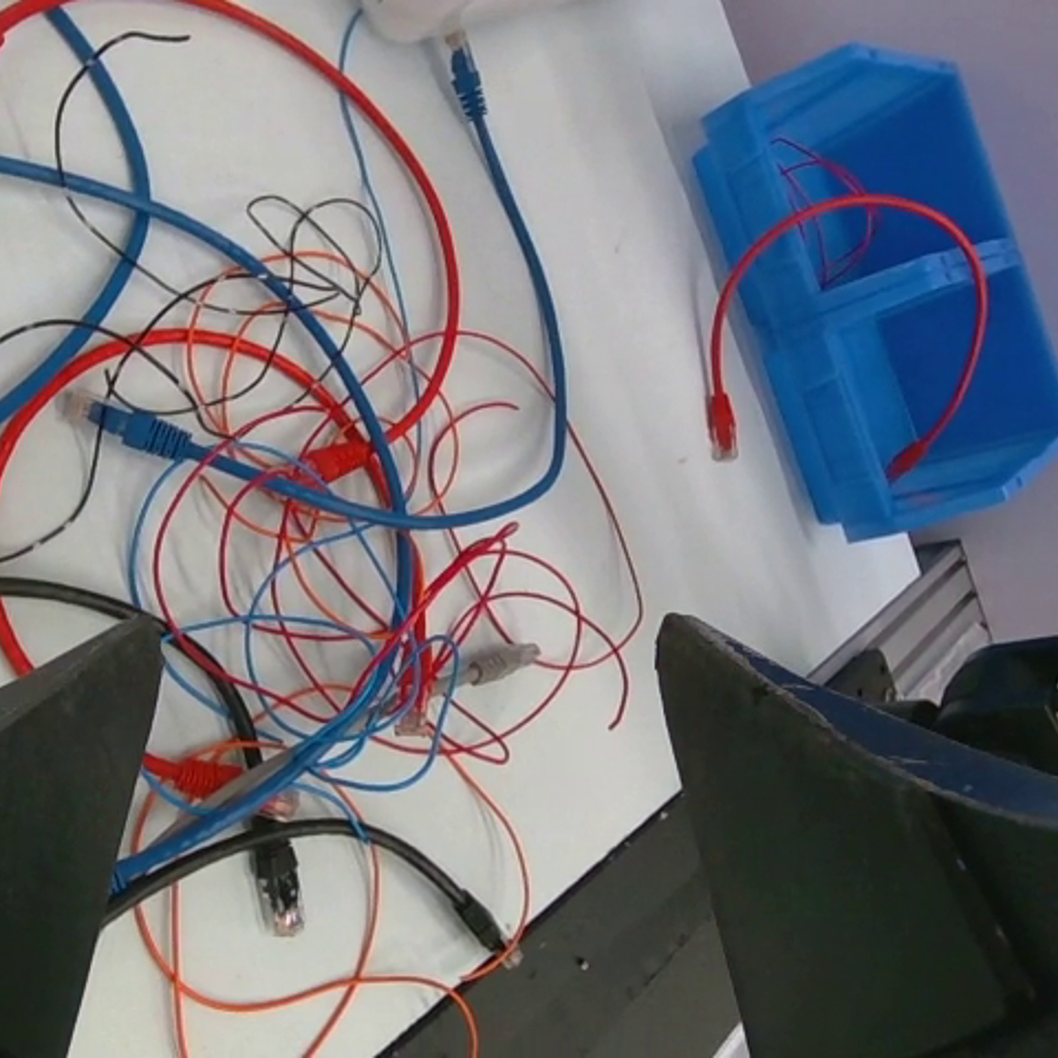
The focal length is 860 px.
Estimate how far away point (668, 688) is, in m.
0.144
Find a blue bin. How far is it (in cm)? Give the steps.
Position in the image: (845, 307)
Edge pixels: (807, 65), (961, 513)
Size in pixels = √((961 − 807)² + (513 − 65)²) = 474 px
Actual size ≈ 30.2 cm
Depth = focal length × actual size / size in pixels = 860 × 30.2 / 474 = 54.8 cm
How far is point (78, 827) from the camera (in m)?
0.113
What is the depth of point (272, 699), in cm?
32.9
